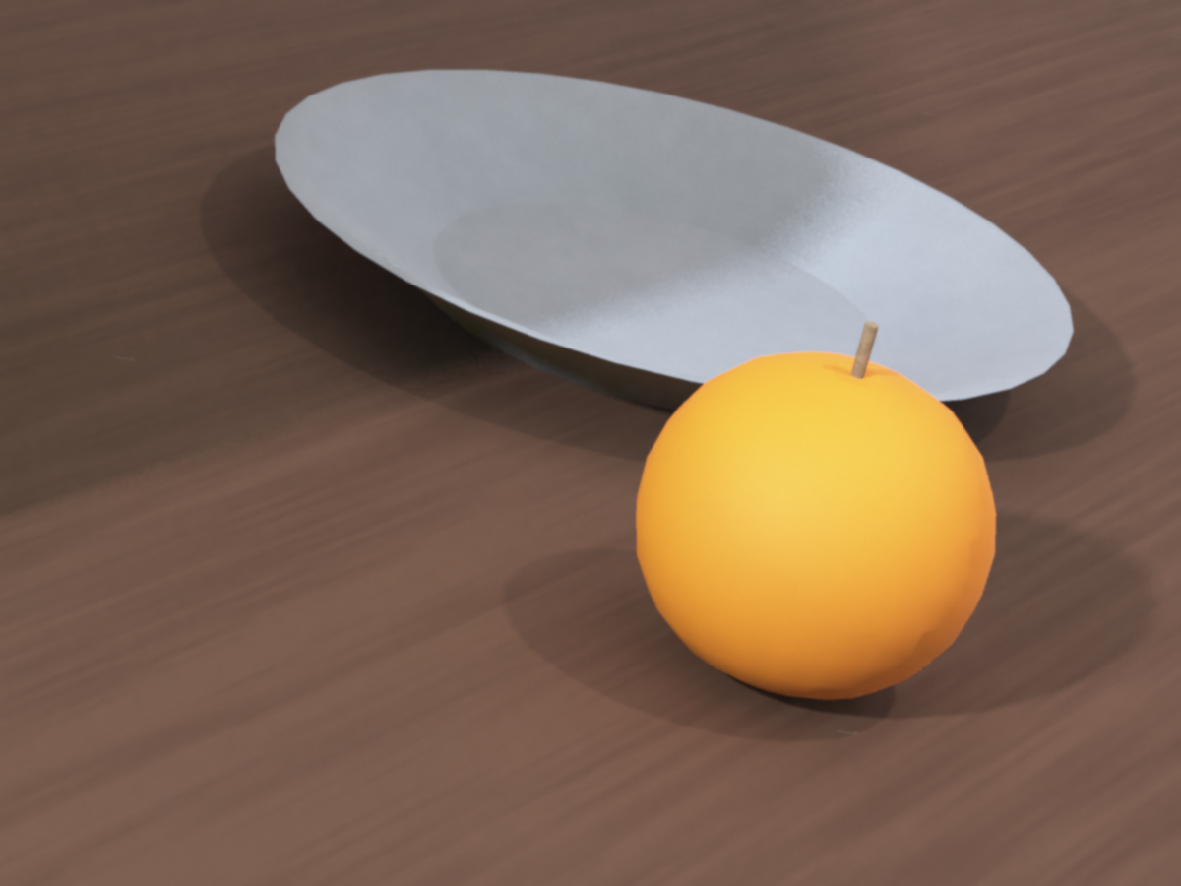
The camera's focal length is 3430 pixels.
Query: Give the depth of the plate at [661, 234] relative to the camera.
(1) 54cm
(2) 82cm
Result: 2
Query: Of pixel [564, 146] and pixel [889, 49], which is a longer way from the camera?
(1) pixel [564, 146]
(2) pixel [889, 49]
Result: 2
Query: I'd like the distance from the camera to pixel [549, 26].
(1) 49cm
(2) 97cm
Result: 2
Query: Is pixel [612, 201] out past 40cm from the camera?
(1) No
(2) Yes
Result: 2
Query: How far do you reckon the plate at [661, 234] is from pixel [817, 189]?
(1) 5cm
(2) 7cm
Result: 1
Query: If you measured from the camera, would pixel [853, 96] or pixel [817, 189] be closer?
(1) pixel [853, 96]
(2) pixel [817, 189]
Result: 2
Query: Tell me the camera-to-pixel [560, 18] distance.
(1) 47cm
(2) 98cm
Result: 2
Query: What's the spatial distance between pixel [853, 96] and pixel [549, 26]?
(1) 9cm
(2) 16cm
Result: 1
